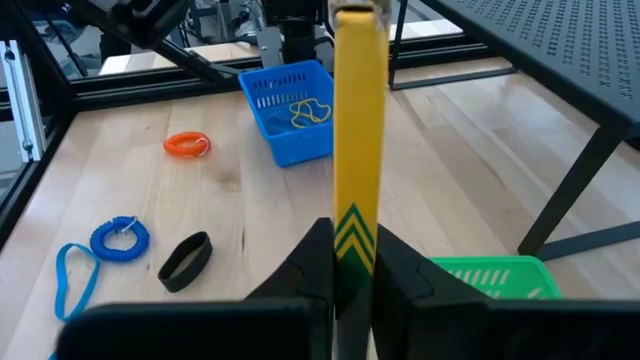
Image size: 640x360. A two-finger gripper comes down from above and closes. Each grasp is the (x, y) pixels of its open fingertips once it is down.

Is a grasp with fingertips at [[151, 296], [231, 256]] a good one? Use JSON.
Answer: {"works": false, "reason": "slips"}

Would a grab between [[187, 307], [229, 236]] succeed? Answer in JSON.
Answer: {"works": false, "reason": "slips"}

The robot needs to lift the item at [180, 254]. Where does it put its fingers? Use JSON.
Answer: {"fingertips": [[166, 252], [211, 272]]}

